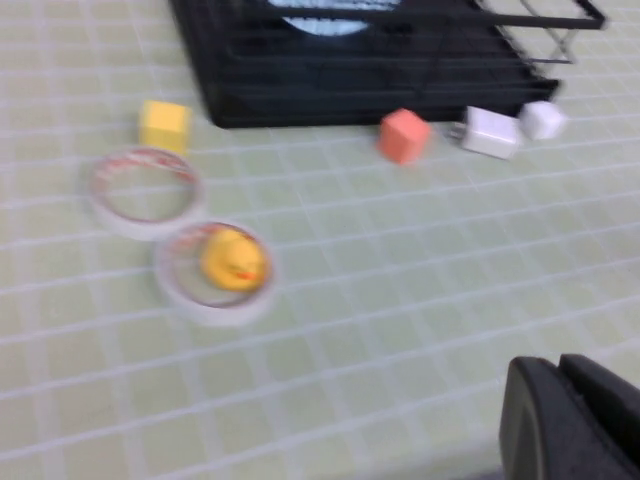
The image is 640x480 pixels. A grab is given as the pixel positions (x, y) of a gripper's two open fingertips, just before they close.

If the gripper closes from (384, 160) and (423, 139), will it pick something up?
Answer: Yes

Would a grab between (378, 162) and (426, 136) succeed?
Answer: Yes

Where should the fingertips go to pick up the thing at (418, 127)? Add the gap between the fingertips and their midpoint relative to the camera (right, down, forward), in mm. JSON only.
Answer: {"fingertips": [[365, 144], [431, 147]], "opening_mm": 74, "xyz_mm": [86, -106, 627]}

